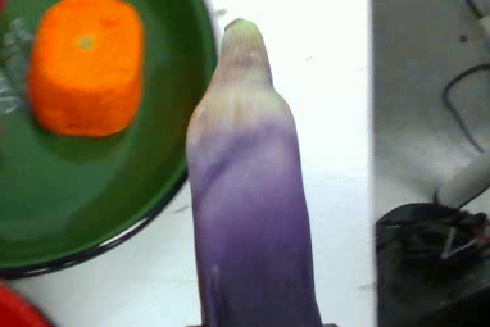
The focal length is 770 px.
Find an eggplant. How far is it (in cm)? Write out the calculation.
Position in the image: (252, 231)
Edge pixels: (198, 267), (311, 250)
Apparent span = sqrt((311 - 198)^2 + (267 - 250)^2) = 114 px
Actual span: about 2.6 cm
Distance = focal length * actual span / apparent span = 770 * 2.6 / 114 = 17.6 cm
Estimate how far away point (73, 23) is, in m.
0.375
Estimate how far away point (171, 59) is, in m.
0.416
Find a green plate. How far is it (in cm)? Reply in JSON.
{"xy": [60, 199], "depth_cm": 39.8}
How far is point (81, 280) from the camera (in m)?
0.392
